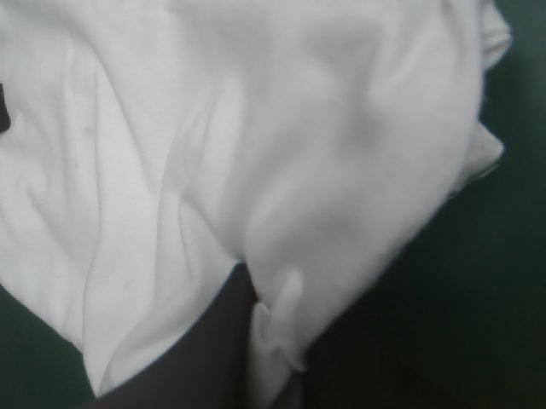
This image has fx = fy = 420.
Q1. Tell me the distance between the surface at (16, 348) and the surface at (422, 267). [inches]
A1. My estimate is 8.6 in.

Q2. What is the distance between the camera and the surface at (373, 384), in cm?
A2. Close to 6.6 cm.

